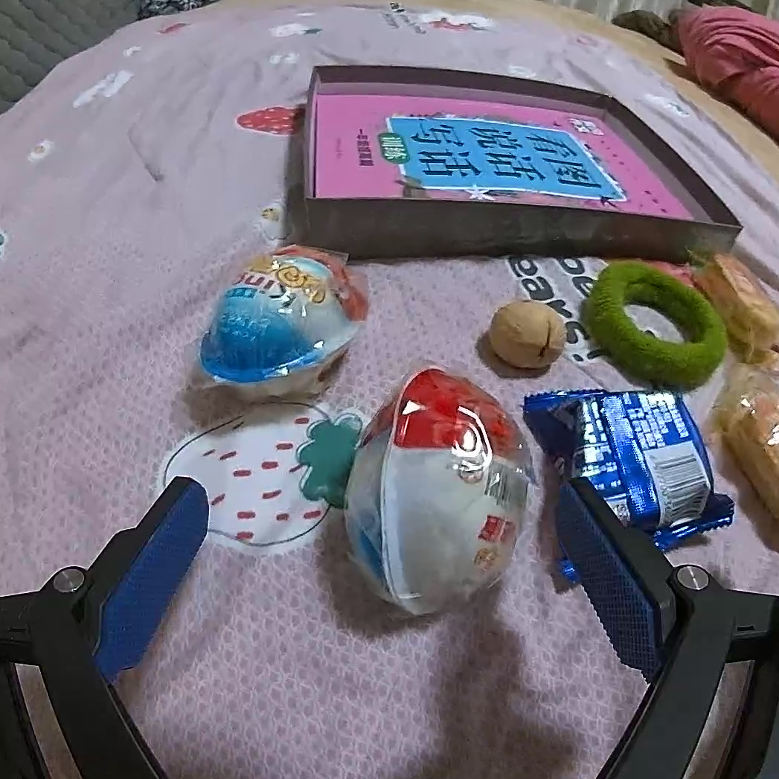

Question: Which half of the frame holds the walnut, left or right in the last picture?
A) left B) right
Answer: B) right

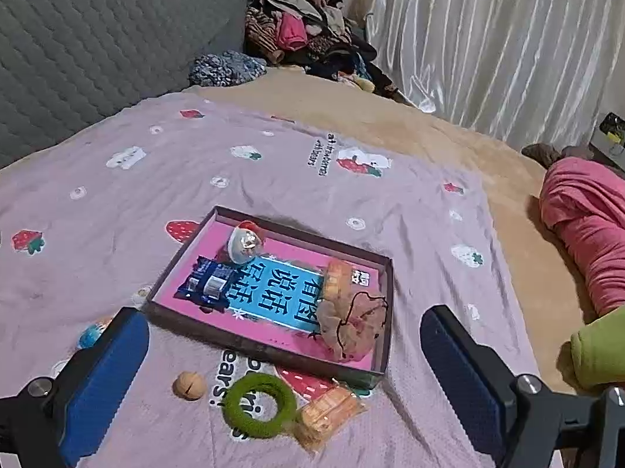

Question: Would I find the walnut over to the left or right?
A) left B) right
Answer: A) left

